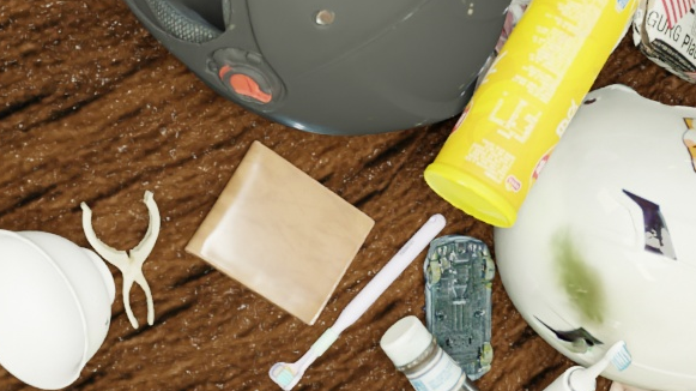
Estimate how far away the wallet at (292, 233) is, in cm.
85.4
